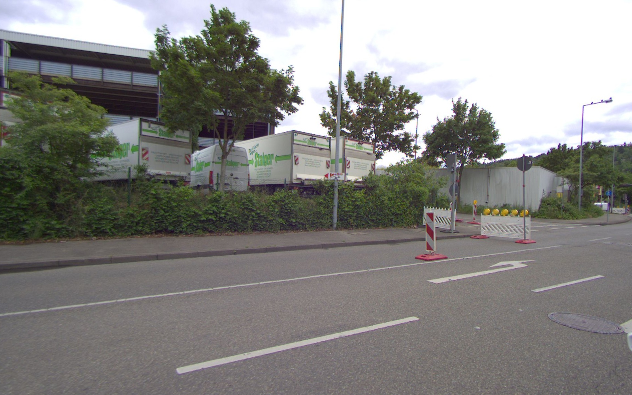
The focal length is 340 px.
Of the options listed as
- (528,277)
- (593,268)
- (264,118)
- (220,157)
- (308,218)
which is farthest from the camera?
(220,157)

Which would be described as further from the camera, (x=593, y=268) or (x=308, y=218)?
(x=308, y=218)

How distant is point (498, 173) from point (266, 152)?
89.8 ft

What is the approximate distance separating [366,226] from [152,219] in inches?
351

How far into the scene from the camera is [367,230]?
14244 mm

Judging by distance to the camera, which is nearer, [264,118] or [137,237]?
[137,237]

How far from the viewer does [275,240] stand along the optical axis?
1055 centimetres

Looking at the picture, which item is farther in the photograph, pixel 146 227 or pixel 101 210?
pixel 146 227

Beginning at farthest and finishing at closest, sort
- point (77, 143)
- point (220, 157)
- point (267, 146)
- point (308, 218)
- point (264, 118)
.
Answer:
1. point (267, 146)
2. point (220, 157)
3. point (308, 218)
4. point (264, 118)
5. point (77, 143)

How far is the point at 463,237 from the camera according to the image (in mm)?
13894

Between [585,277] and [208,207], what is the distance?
10692 mm

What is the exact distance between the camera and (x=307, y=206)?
14.6 metres

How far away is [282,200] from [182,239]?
4862 mm

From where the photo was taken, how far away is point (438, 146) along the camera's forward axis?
117 ft

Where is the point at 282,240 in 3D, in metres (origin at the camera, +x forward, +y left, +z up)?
(10.71, 1.05, -1.29)

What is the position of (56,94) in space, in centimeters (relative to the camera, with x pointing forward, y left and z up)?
(1066, 815, 310)

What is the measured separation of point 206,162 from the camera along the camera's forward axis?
15667 mm

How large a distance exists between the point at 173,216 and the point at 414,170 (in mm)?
13239

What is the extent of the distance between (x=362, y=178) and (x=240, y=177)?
684 cm

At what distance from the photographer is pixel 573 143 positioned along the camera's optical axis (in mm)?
50715

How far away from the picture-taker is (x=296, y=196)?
1419 centimetres

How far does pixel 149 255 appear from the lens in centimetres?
841

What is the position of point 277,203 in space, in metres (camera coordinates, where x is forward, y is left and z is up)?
(15.66, 1.78, -0.28)
